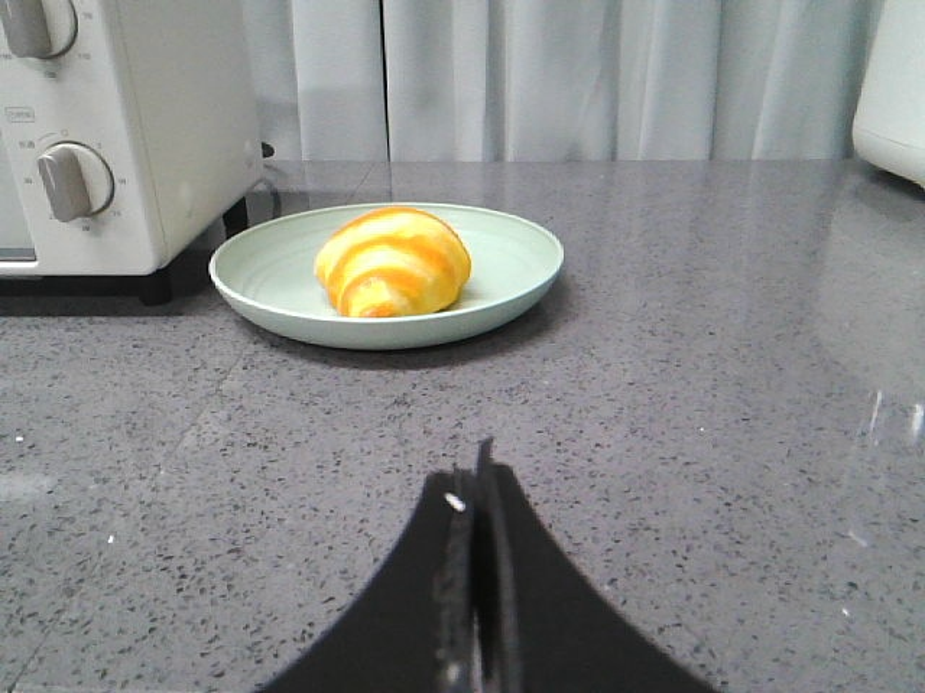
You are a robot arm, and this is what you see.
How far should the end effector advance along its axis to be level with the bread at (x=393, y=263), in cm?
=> About 24 centimetres.
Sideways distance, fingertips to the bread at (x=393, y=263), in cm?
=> Best guess: 4 centimetres to the left.
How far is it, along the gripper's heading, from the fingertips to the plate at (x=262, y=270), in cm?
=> 31 centimetres from the fingertips.
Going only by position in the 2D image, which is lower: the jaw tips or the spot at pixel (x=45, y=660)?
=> In the 2D image, the spot at pixel (x=45, y=660) appears lower than the jaw tips.
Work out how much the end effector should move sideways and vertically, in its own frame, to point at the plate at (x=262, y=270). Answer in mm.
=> Shift 121 millimetres to the left and 44 millimetres down.
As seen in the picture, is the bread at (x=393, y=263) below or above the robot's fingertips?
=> In the picture, the bread at (x=393, y=263) is above the robot's fingertips.
